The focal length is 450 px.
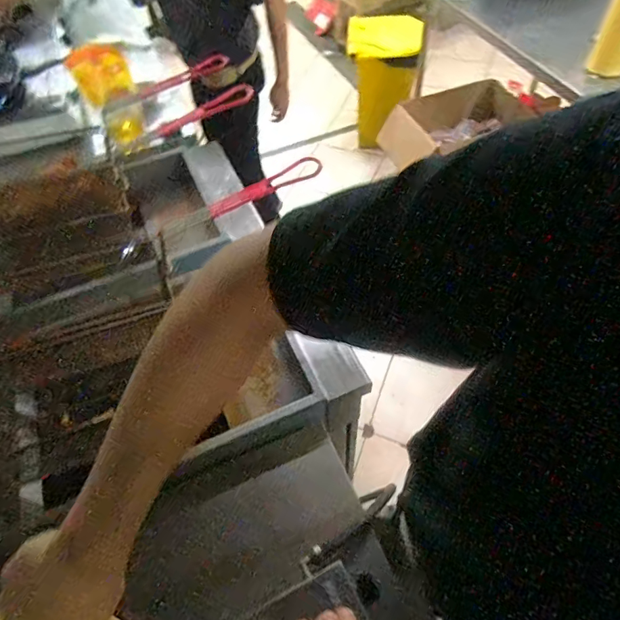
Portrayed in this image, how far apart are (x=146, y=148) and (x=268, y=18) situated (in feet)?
1.879

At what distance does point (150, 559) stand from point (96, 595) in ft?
0.267

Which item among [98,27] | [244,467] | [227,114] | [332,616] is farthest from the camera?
[98,27]

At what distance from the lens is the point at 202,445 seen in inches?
29.48

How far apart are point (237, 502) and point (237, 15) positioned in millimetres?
1335

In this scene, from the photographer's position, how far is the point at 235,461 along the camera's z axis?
75.2cm

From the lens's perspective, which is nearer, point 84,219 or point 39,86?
point 84,219

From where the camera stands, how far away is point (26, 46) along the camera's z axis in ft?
4.758

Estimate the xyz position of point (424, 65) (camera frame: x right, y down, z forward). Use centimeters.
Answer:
(54.4, -116.7, 217.7)

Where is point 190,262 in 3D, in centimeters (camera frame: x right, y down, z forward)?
(-25.8, -10.1, 96.6)

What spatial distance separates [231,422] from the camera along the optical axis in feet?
2.567

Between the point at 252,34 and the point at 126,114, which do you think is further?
the point at 252,34

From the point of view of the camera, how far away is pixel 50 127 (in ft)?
4.096

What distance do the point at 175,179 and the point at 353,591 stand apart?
38.08 inches

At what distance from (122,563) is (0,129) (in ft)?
3.985

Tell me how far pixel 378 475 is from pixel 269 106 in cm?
132.8

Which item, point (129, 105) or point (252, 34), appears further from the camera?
point (252, 34)

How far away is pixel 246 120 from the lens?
1591 millimetres

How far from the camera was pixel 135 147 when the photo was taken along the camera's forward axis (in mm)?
1100

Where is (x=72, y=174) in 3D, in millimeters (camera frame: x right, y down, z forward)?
(-536, -306, 1008)

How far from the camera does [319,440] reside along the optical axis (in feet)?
2.571

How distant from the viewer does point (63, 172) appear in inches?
39.36

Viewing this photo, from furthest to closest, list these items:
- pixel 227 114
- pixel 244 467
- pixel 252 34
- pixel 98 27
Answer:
1. pixel 98 27
2. pixel 227 114
3. pixel 252 34
4. pixel 244 467
